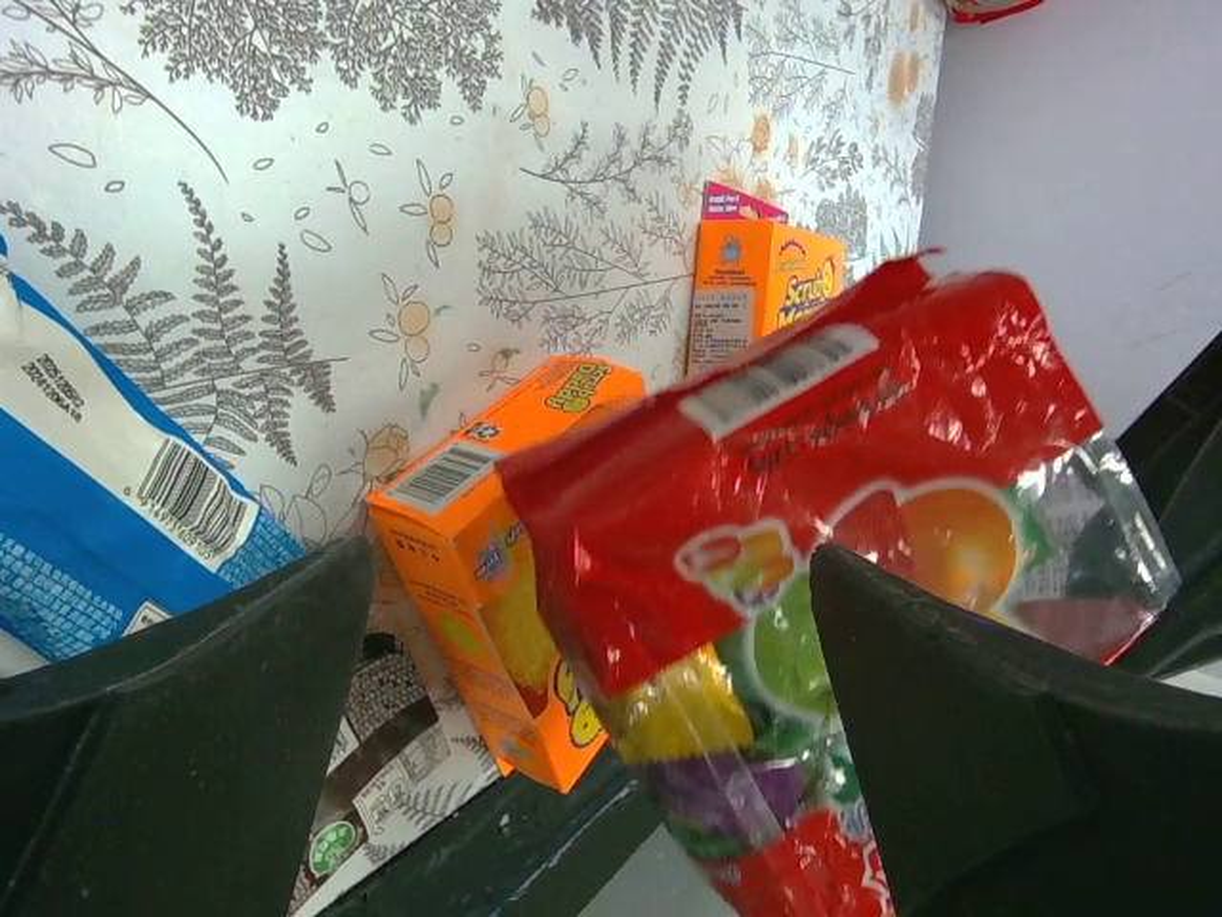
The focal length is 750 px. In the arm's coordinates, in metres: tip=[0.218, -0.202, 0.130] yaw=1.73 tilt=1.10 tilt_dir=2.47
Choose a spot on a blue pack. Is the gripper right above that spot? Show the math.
Blue pack: at (128, 530)
Where the gripper would land: (270, 475)
Error right in the picture ≈ -0.047 m
Error up in the picture ≈ -0.001 m
Picture right, in the arm's axes = (cos(yaw), sin(yaw)) = (cos(1.73), sin(1.73)) = (-0.159, 0.987)
Picture up, in the arm's axes = (-sin(yaw), cos(yaw)) = (-0.987, -0.159)
Move = error right × picture right + error up × picture up = -0.047 × (-0.159, 0.987) + (-0.001) × (-0.987, -0.159) = (0.008, -0.046) m
Target = tip + move = (0.218, -0.202) + (0.008, -0.046) = (0.226, -0.248) m
Distance to move = √(0.008² + (-0.046)²) = 0.047 m
Lined up (within 0.02 m)? 0.047 ≥ 0.02, so no
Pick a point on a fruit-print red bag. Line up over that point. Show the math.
Fruit-print red bag: at (913, 428)
Where the gripper would land: (270, 475)
Error right in the picture ≈ 0.071 m
Error up in the picture ≈ 0.020 m
Picture right, in the arm's axes = (cos(yaw), sin(yaw)) = (cos(1.73), sin(1.73)) = (-0.159, 0.987)
Picture up, in the arm's axes = (-sin(yaw), cos(yaw)) = (-0.987, -0.159)
Move = error right × picture right + error up × picture up = 0.071 × (-0.159, 0.987) + 0.020 × (-0.987, -0.159) = (-0.031, 0.067) m
Target = tip + move = (0.218, -0.202) + (-0.031, 0.067) = (0.187, -0.135) m
Distance to move = √((-0.031)² + 0.067²) = 0.074 m
Lined up already (within 0.02 m)? 0.074 ≥ 0.02, so no
